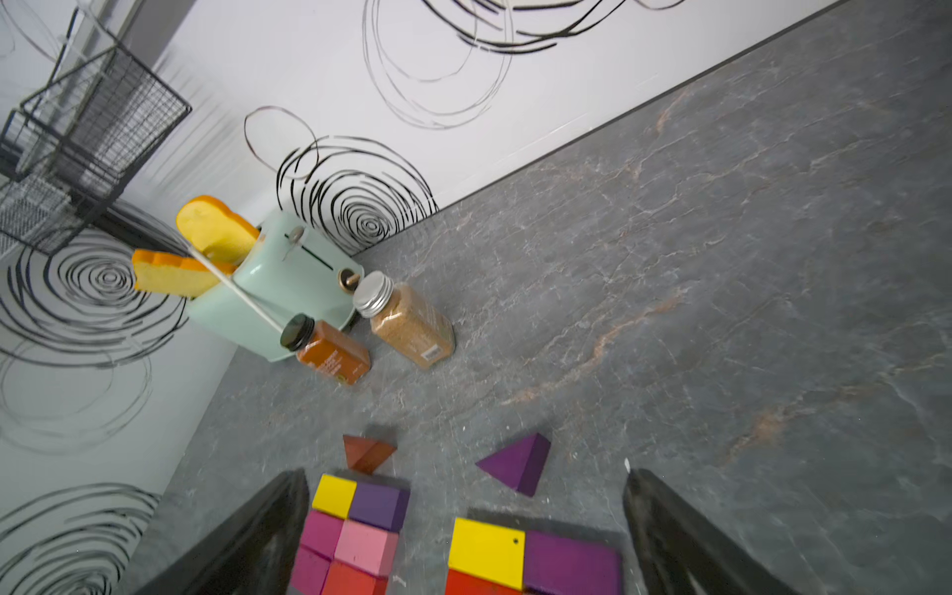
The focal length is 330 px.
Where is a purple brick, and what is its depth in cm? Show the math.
Position in the image: (570, 566)
Opposite edges: (524, 562), (620, 567)
Size in the image = √((620 − 524)² + (567 − 562)²) = 96 px
Physical size ≈ 6.0 cm
Depth = focal length × physical size / size in the image = 330 × 6.0 / 96 = 20.6 cm
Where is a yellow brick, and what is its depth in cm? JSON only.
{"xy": [487, 550], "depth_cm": 24.0}
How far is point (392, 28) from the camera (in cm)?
42.9
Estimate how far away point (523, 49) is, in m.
0.43
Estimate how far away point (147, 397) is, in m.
0.65
